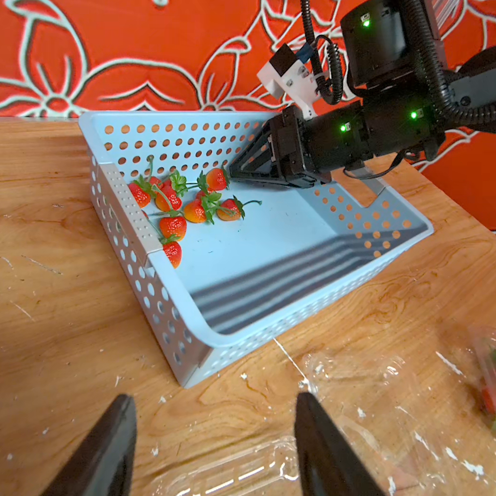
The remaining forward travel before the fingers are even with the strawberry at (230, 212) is 0.26 meters.
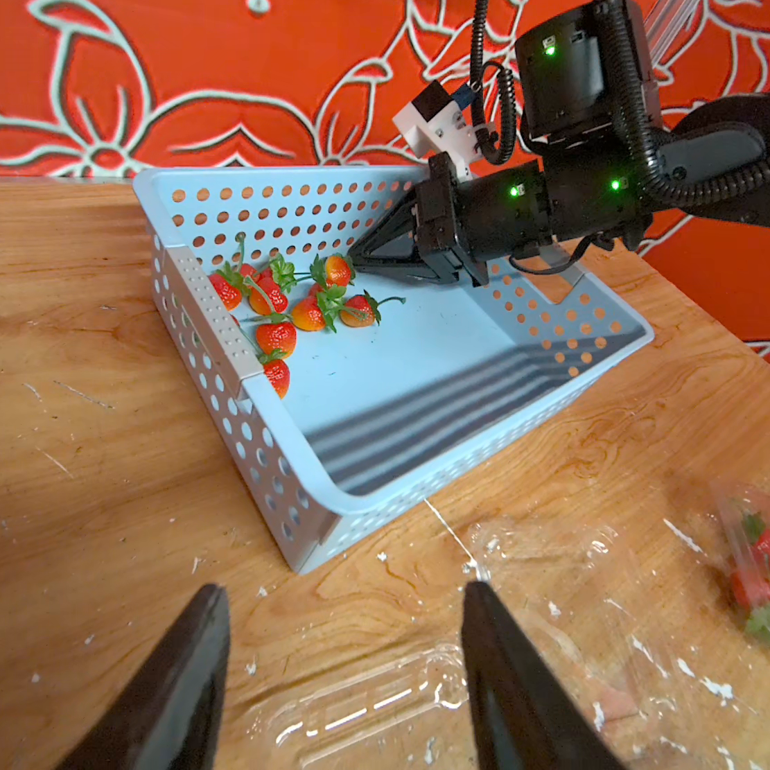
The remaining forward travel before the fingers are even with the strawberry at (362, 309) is 0.26 meters.
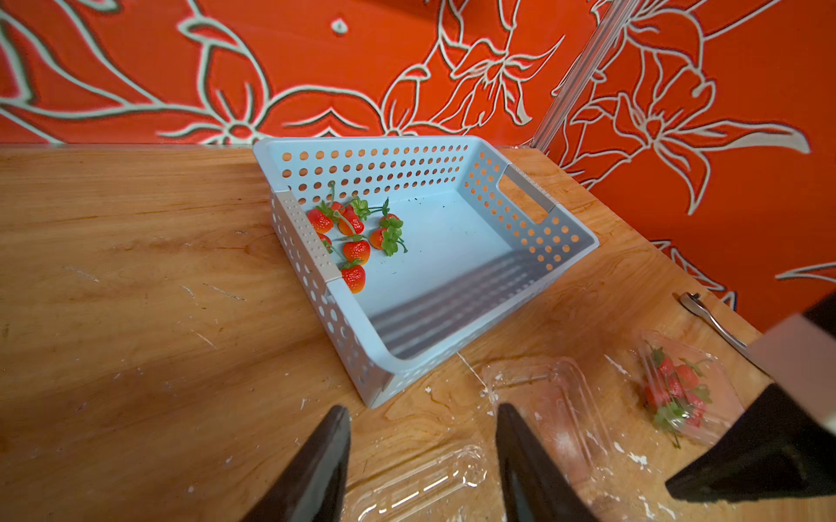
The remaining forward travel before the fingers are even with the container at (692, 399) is 0.13 meters.
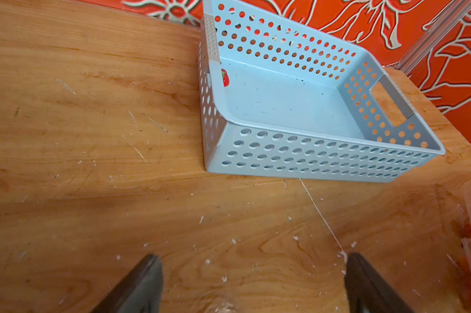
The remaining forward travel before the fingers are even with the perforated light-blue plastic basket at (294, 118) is 0.25 meters.
